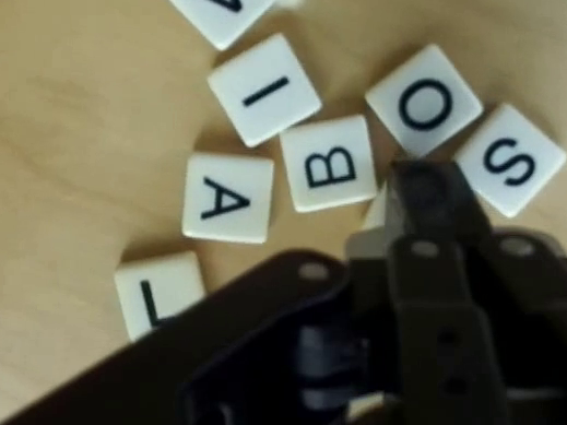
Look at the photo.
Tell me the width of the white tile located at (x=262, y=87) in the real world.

0.019 m

